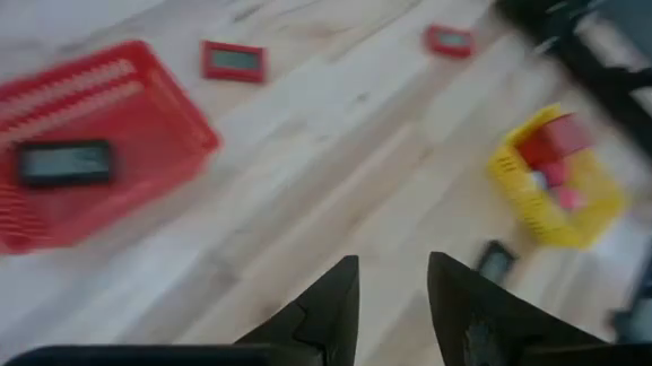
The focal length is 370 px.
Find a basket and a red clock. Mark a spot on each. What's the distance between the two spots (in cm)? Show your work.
Basket: at (109, 96), depth ≈ 31.7 cm
Red clock: at (232, 61), depth ≈ 37.3 cm
Offset in the image plane ≈ 10.2 cm
Depth offset = 37.3 - 31.7 = 5.6 cm
Straight-line distance = √(offset in the image plane² + depth offset²) = √(10.2² + 5.6²) = 11.6 cm
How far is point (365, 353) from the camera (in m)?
0.340
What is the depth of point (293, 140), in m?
0.380
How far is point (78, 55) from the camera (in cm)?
33.0
